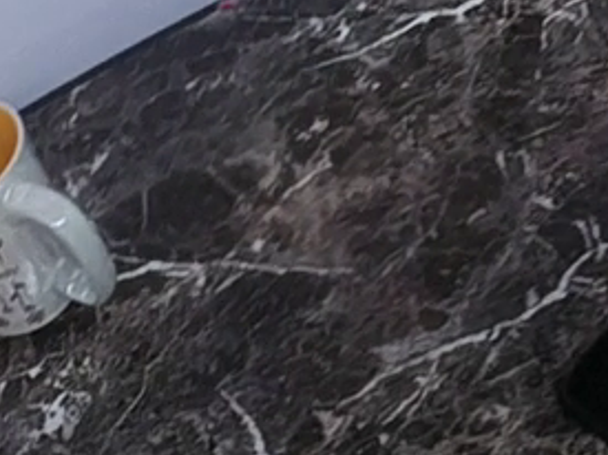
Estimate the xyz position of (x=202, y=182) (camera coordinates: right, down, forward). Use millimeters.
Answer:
(-68, -30, 503)

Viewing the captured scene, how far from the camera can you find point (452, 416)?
15.20 inches

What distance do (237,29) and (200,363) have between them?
0.984ft

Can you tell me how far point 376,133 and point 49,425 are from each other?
286 mm

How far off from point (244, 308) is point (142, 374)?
7.1cm

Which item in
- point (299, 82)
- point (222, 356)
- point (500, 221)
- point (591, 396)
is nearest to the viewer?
point (591, 396)

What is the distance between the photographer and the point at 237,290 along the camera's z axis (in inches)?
17.60

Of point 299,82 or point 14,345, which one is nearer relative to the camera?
point 14,345

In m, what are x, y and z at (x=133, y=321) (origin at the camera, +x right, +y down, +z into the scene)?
(-0.101, 0.056, 0.440)

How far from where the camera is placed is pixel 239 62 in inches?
22.75

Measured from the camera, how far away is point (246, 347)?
0.423m

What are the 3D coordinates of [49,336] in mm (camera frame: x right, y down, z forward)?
(-153, 67, 437)

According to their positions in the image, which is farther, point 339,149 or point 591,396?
point 339,149

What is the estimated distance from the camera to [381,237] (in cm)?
46.2

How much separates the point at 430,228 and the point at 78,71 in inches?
12.97

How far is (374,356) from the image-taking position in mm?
412

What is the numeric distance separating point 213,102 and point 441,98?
166mm

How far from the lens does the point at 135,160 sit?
20.50 inches

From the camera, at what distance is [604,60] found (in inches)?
21.62

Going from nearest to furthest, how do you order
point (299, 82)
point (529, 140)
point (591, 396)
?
point (591, 396), point (529, 140), point (299, 82)

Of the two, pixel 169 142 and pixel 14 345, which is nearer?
pixel 14 345

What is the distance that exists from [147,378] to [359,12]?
0.351m

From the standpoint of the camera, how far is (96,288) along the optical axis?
1.309 ft
